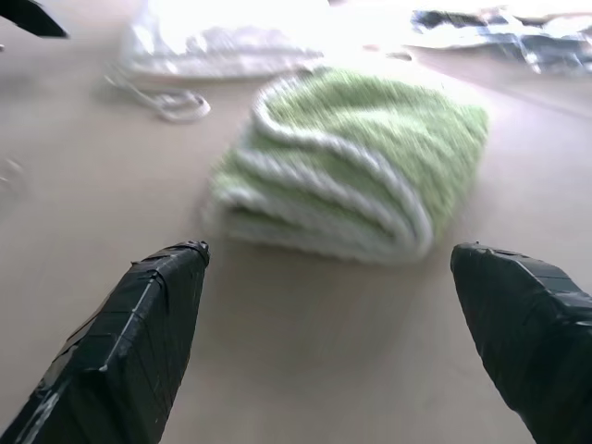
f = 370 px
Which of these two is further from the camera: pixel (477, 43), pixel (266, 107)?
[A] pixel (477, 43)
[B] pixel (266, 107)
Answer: [A]
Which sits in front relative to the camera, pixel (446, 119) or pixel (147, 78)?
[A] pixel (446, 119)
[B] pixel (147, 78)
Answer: [A]
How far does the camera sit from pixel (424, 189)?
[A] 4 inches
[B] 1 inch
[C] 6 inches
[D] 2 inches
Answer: [C]
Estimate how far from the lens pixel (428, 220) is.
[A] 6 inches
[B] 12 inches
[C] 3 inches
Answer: [A]
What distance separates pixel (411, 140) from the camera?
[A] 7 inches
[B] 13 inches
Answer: [A]
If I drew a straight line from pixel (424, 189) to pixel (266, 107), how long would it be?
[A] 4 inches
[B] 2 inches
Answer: [A]
